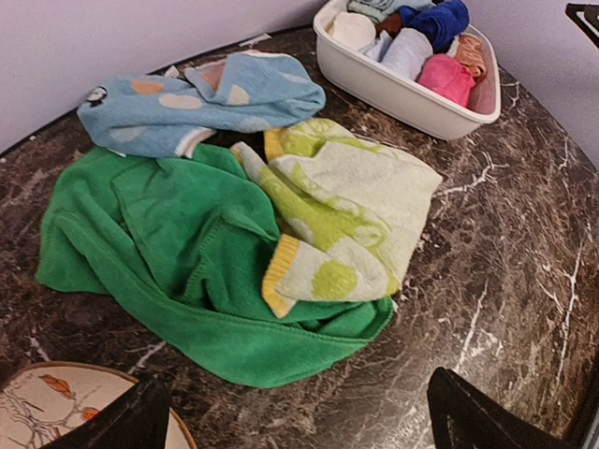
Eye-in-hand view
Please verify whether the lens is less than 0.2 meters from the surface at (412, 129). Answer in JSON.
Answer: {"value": false}
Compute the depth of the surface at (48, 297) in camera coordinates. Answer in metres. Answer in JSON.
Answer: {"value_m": 0.228}
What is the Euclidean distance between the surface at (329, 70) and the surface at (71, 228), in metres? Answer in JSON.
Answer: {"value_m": 0.349}
